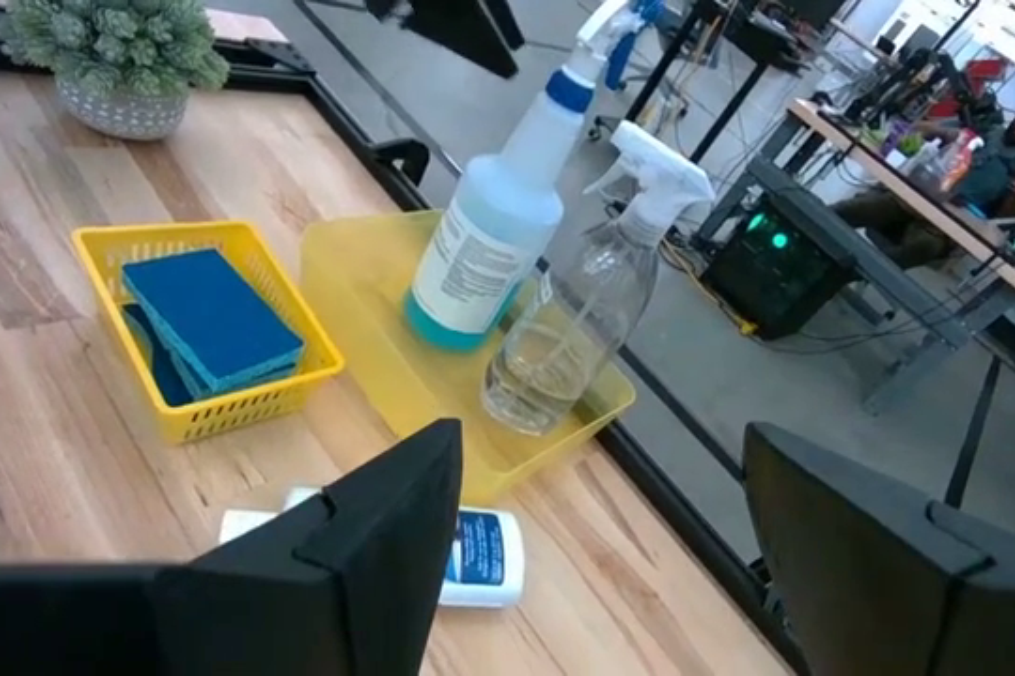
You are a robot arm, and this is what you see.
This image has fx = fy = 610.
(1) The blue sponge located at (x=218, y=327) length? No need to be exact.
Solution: Approx. 11 cm.
